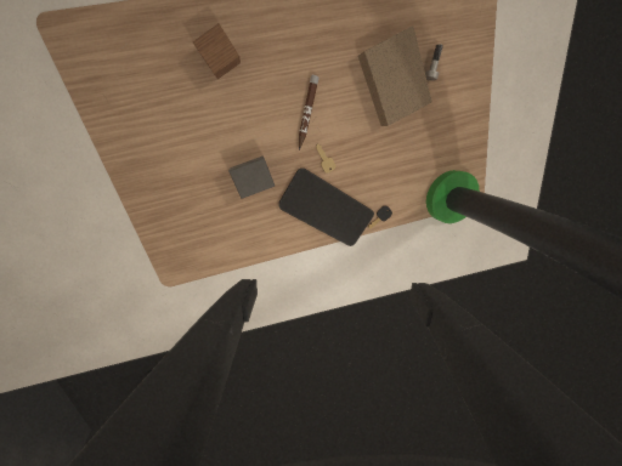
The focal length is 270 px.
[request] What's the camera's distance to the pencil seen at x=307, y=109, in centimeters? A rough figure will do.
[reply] 36 centimeters
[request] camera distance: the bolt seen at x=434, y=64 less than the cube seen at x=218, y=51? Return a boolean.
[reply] False
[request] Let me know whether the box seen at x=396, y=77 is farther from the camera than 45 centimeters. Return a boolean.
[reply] False
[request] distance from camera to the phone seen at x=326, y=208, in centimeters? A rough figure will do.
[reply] 42 centimeters
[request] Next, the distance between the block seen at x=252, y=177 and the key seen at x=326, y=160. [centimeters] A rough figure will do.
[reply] 12 centimeters
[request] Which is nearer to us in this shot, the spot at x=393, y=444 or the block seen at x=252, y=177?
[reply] The block seen at x=252, y=177
